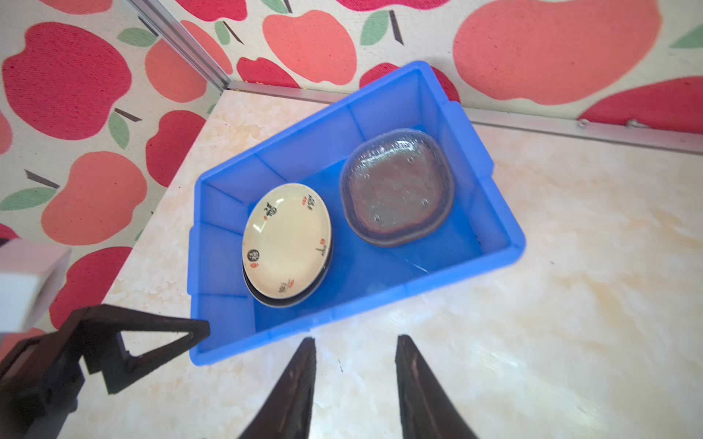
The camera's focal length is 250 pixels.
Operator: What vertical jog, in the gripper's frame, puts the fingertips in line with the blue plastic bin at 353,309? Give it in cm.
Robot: Down: 10 centimeters.
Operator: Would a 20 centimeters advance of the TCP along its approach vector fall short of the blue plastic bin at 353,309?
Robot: No.
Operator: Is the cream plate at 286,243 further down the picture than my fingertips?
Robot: No.
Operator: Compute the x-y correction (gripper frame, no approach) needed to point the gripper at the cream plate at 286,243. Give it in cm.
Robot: Left: 10 centimeters; down: 13 centimeters.
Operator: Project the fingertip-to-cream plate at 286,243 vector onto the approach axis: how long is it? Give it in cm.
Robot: Around 25 centimeters.
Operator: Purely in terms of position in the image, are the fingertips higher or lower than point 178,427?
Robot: Higher.
